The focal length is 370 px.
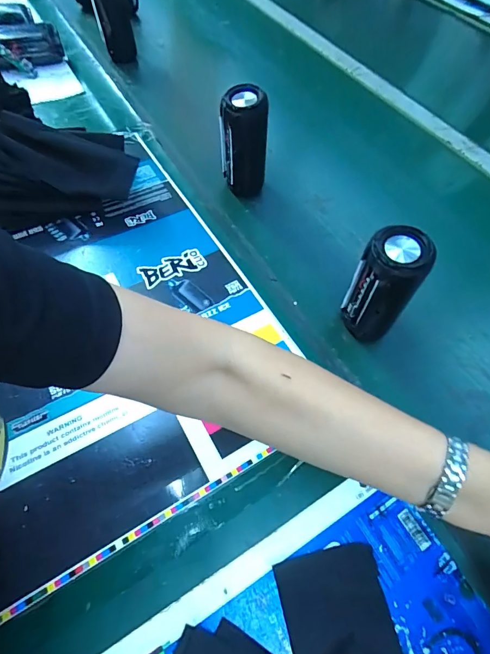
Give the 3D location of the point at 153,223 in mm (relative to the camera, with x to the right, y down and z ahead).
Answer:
(-129, -148, 525)

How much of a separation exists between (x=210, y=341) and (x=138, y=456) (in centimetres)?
16.6

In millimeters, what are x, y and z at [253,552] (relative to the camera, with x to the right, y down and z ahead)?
(8, 195, 333)

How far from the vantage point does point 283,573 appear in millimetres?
328

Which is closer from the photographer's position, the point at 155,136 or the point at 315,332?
the point at 315,332

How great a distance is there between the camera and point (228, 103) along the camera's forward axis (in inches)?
18.67

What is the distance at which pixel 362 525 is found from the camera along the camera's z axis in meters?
0.350

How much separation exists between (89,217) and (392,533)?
1.696ft

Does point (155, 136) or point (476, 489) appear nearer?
point (476, 489)

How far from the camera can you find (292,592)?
32.2 centimetres

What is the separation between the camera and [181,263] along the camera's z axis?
49.2 cm

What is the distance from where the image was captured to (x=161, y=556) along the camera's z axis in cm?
32.7

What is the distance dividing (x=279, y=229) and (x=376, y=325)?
8.14 inches

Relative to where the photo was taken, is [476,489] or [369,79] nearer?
[476,489]

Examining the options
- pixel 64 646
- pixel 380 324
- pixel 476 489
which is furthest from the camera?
pixel 380 324

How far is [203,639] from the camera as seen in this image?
303mm

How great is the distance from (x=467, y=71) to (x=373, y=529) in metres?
1.297

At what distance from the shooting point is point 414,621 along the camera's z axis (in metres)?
0.317

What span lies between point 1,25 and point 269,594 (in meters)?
0.900

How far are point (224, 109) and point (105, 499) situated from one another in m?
0.471

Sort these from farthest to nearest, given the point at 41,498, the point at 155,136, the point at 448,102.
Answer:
the point at 448,102 > the point at 155,136 > the point at 41,498

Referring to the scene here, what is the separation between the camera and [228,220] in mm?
553

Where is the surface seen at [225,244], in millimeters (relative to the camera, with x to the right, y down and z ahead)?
(-27, -115, 517)
